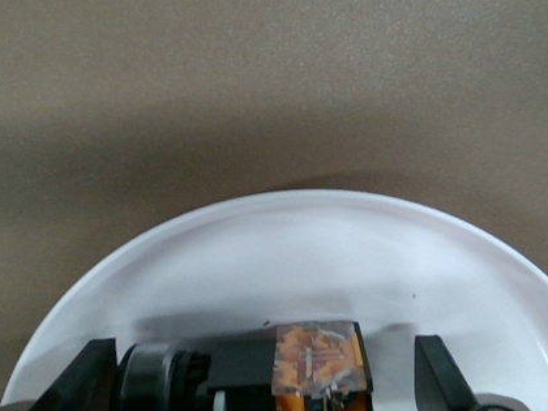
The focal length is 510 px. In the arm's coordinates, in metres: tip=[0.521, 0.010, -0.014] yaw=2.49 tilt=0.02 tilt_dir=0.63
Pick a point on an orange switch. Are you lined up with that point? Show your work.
Orange switch: at (298, 390)
Where the gripper would land: (265, 346)
Error right in the picture ≈ 0.010 m
Error up in the picture ≈ 0.010 m, after correcting for the viewing angle (in raw pixels, the point is below the landing spot)
Picture right, in the arm's axes = (cos(yaw), sin(yaw)) = (cos(2.49), sin(2.49)) = (-0.795, 0.606)
Picture up, in the arm's axes = (-sin(yaw), cos(yaw)) = (-0.606, -0.795)
Move = error right · picture right + error up · picture up = 0.010 · (-0.795, 0.606) + 0.010 · (-0.606, -0.795) = (-0.014, -0.002) m
Target = tip + move = (0.521, 0.010) + (-0.014, -0.002) = (0.507, 0.008) m
Distance to move = √((-0.014)² + (-0.002)²) = 0.014 m
Lined up (within 0.02 m)? 0.014 < 0.02, so yes
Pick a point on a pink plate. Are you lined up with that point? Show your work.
Pink plate: at (335, 245)
Where the gripper would land: (265, 346)
Error right in the picture ≈ 0.021 m
Error up in the picture ≈ 0.038 m
Picture right, in the arm's axes = (cos(yaw), sin(yaw)) = (cos(2.49), sin(2.49)) = (-0.795, 0.606)
Picture up, in the arm's axes = (-sin(yaw), cos(yaw)) = (-0.606, -0.795)
Move = error right · picture right + error up · picture up = 0.021 · (-0.795, 0.606) + 0.038 · (-0.606, -0.795) = (-0.040, -0.017) m
Target = tip + move = (0.521, 0.010) + (-0.040, -0.017) = (0.481, -0.007) m
Distance to move = √((-0.040)² + (-0.017)²) = 0.043 m
Lined up (within 0.02 m)? 0.043 ≥ 0.02, so no
